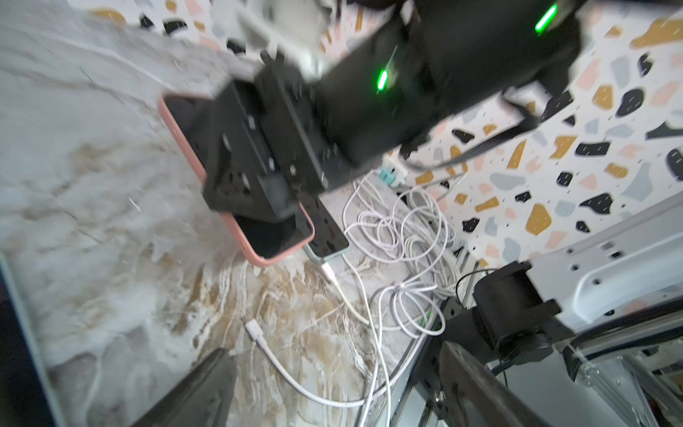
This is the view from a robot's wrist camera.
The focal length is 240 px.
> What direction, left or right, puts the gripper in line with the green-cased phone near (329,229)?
Left, I think.
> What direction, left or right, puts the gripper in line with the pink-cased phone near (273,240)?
Left, I think.
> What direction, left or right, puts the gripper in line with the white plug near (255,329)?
Left, I think.
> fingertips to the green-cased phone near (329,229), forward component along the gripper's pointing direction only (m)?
Around 0.248 meters to go.
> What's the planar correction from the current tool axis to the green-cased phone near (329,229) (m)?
Move 0.013 meters to the left and 0.083 meters down.
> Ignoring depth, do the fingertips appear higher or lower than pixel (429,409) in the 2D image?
In the 2D image, the fingertips appear higher than pixel (429,409).
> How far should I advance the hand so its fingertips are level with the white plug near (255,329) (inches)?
Approximately 3.8 inches.
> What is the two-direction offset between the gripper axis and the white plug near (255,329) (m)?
The sideways and vertical offset from the gripper's axis to the white plug near (255,329) is 0.078 meters to the left and 0.100 meters down.
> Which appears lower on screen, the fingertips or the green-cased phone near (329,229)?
The fingertips are lower in the image.
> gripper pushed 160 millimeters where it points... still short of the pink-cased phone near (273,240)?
no
